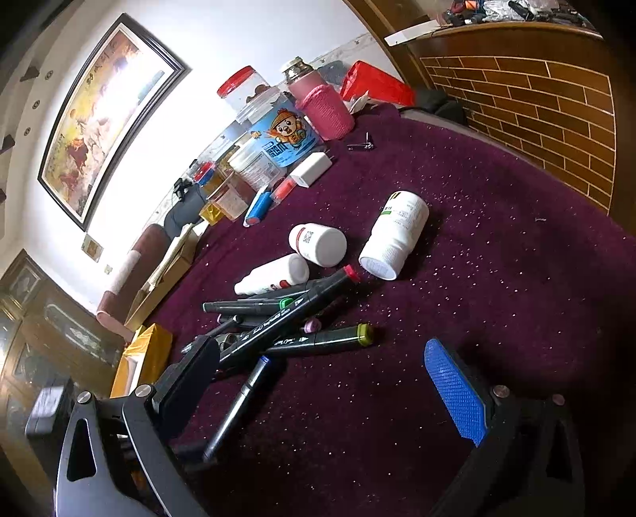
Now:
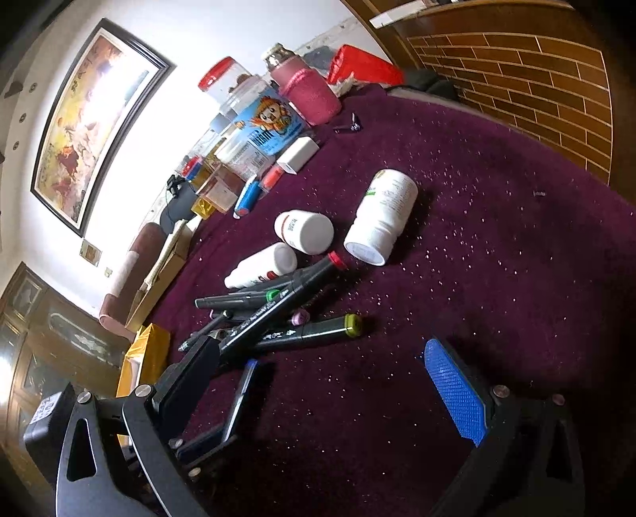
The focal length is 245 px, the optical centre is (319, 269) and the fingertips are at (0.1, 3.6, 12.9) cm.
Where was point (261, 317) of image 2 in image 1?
[274, 323]
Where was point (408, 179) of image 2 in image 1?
[421, 201]
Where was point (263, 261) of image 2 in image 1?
[276, 270]
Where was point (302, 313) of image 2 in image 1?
[314, 322]
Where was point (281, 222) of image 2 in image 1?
[296, 234]
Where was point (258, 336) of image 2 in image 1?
[270, 342]
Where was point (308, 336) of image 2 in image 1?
[321, 343]
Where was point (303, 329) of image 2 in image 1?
[316, 336]
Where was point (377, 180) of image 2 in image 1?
[392, 201]
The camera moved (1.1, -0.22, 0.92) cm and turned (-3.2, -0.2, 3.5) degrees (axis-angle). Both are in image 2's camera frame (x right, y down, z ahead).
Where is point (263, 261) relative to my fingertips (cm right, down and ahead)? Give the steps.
In image 1: (276, 270)
Lens distortion: small
With the camera's turn undone = (276, 270) rotated by (3.2, 0.2, -3.5) degrees = (277, 259)
Parallax in x = 277 − 263 = 14 px
Pixels from centre = 277 − 319 = -42 px
Depth = (focal length × move right − pixels from centre × move ahead) ÷ parallax = (245 × 1.1 − (-42) × 0.92) ÷ 14 = (269.5 − (-38.64)) ÷ 14 = 308.14 ÷ 14 = 22.0 cm
Right of the camera = (x − centre x) × depth ÷ focal length = (263 − 319) × 22.0 ÷ 245 = -5.0 cm
Down from the camera = (y − centre y) × depth ÷ focal length = (261 − 269) × 22.0 ÷ 245 = -0.7 cm
From the fingertips = (right, down, depth) − fingertips = (-5.0, -0.7, 22.0) − (0.1, 3.6, 12.9) = (-5.1, -4.3, 9.1) cm
Between the fingers? no
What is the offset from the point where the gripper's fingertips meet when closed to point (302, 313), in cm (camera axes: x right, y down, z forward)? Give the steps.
In image 1: (314, 322)
Lens distortion: small
With the camera's turn undone = (314, 322) rotated by (3.2, 0.2, -3.5) degrees = (318, 308)
Parallax in x = 318 − 302 = 16 px
Pixels from centre = 318 − 319 = -1 px
Depth = (focal length × move right − pixels from centre × move ahead) ÷ parallax = (245 × 1.1 − (-1) × 0.92) ÷ 16 = (269.5 − (-0.92)) ÷ 16 = 270.42 ÷ 16 = 16.9 cm
Right of the camera = (x − centre x) × depth ÷ focal length = (302 − 319) × 16.9 ÷ 245 = -1.2 cm
Down from the camera = (y − centre y) × depth ÷ focal length = (313 − 269) × 16.9 ÷ 245 = 3.0 cm
From the fingertips = (right, down, depth) − fingertips = (-1.2, 3.0, 16.9) − (0.1, 3.6, 12.9) = (-1.3, -0.6, 4.0) cm
Between the fingers? no
